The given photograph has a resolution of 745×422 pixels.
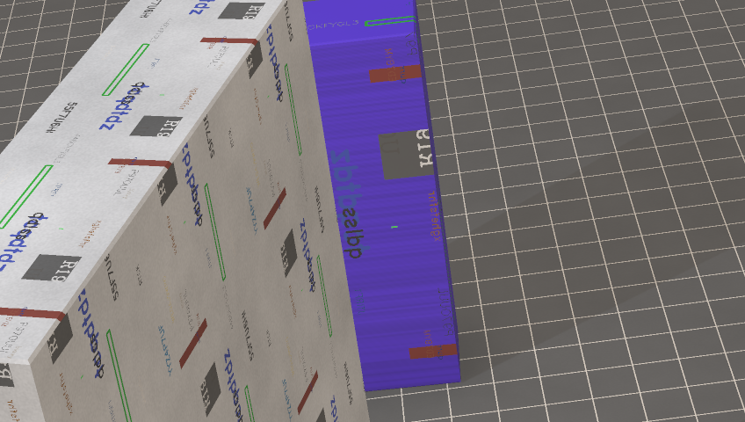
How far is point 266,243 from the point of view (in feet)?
1.958

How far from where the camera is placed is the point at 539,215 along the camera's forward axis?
991mm

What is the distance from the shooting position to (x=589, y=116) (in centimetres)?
106.9

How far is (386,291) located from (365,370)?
43 mm

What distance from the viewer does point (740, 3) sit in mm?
1159

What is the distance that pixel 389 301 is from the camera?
859mm

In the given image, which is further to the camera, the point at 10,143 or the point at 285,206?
the point at 285,206

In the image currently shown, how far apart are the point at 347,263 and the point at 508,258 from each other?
135mm

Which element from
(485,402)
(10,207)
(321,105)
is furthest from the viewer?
(485,402)

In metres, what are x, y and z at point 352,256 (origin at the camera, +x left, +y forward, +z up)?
(0.008, 0.847, -0.019)

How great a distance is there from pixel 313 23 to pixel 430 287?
0.416 ft

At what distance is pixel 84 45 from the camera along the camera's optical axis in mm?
1222

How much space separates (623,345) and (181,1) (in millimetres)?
349

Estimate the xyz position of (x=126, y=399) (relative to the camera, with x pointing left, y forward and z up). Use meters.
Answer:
(0.062, 0.507, -0.048)

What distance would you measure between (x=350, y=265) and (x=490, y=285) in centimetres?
11.5

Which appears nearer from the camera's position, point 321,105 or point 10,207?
point 10,207

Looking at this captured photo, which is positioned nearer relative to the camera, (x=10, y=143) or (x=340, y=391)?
(x=10, y=143)

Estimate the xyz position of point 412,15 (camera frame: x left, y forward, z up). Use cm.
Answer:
(-1.6, 80.6, 7.9)

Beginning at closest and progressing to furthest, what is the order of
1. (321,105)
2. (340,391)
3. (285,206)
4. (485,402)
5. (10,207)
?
(10,207) < (285,206) < (340,391) < (321,105) < (485,402)

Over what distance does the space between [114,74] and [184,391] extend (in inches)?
3.80

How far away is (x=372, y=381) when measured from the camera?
0.881 m

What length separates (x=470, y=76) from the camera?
3.687ft

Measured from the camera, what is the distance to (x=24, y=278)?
487 mm
